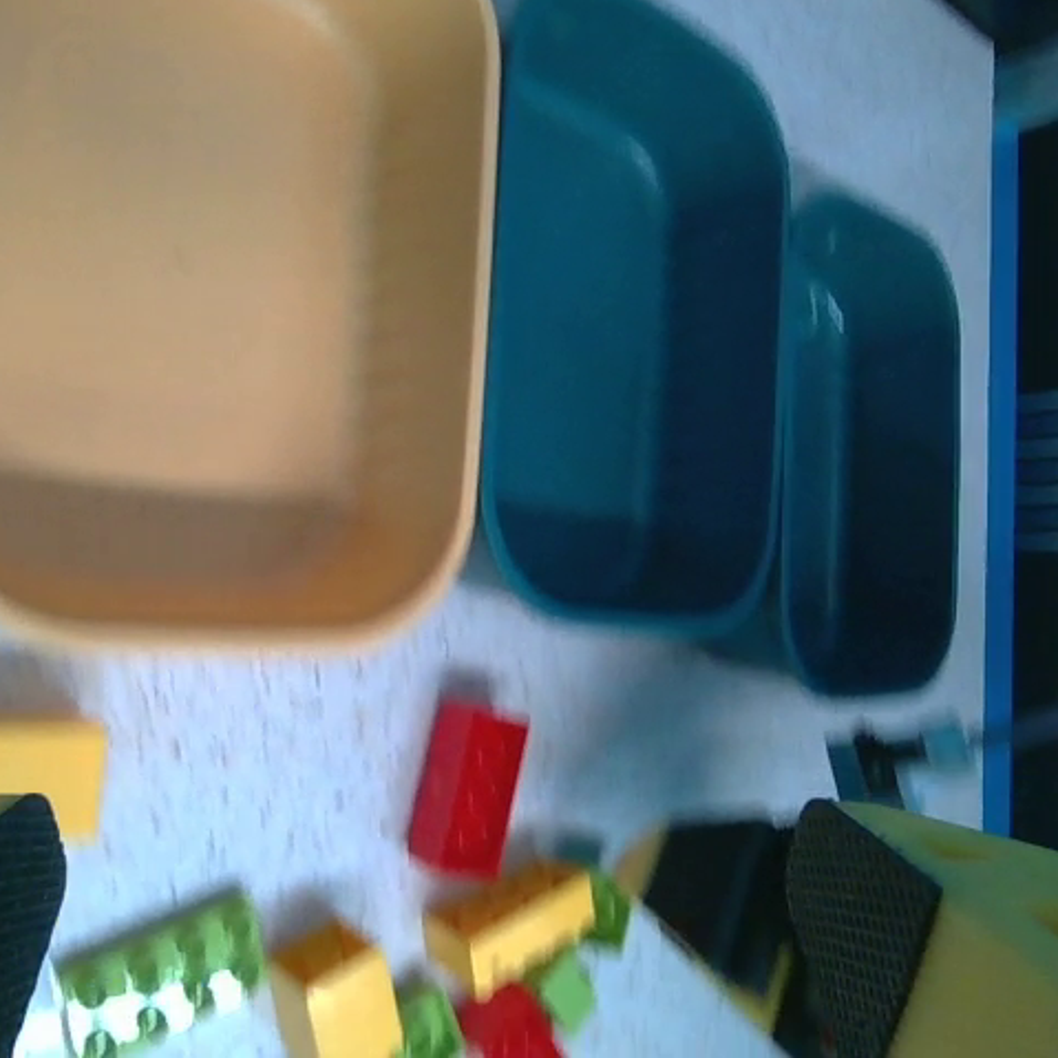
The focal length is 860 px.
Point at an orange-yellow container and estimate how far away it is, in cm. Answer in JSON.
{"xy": [188, 345], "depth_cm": 28.8}
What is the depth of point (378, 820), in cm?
33.0
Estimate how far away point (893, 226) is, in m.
0.439
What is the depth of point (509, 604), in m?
0.369
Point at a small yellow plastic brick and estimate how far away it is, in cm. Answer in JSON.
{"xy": [504, 930], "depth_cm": 32.6}
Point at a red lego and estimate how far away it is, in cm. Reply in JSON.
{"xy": [464, 798], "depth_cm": 32.8}
